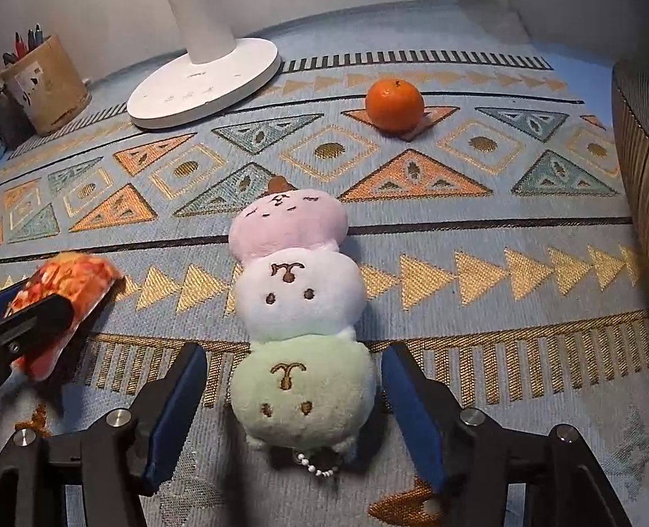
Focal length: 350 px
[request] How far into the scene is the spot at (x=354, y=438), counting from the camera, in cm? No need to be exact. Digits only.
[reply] 10
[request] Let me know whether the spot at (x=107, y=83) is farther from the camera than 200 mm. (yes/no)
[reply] yes
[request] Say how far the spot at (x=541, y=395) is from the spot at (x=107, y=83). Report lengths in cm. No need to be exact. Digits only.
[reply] 56
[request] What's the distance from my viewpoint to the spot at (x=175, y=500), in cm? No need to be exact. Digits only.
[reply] 11
